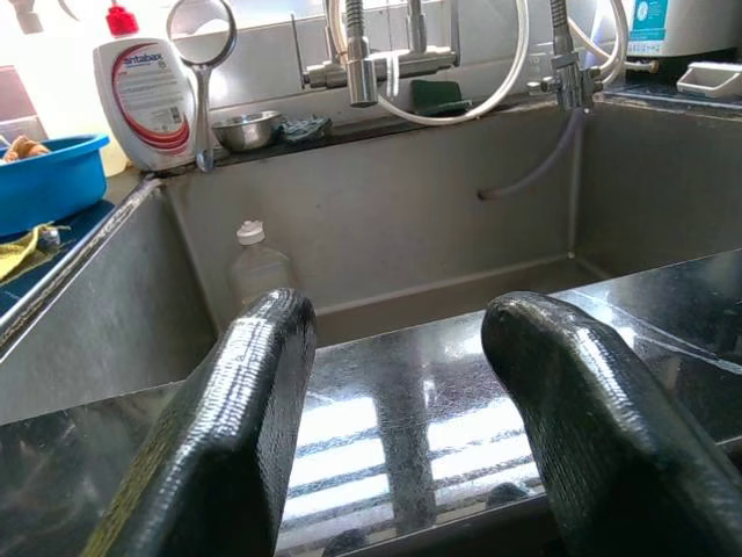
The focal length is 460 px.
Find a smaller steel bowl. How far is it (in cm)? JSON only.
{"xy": [240, 134], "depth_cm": 52.3}
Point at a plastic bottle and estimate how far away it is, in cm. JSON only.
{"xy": [145, 92], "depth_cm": 48.7}
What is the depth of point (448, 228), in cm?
62.8
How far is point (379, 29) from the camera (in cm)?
55.4
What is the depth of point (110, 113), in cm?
48.8
